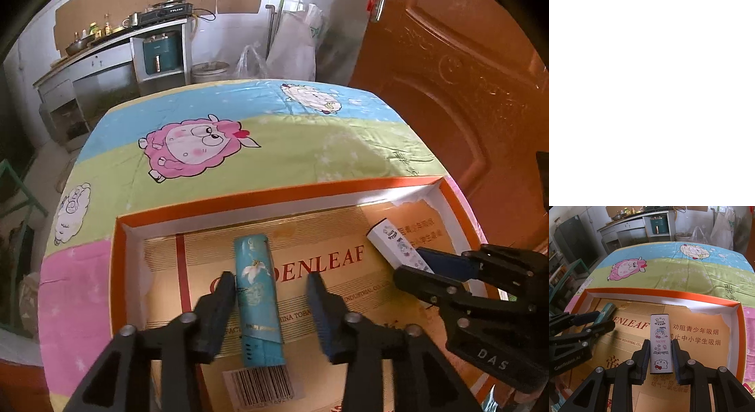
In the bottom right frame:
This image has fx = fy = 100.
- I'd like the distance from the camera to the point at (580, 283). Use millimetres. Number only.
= 1532
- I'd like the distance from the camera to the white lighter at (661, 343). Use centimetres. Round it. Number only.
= 12
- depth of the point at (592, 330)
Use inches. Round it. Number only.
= 5
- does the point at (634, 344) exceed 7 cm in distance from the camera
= Yep.
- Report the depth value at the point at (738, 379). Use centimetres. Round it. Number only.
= 6
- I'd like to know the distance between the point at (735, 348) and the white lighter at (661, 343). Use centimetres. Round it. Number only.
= 10
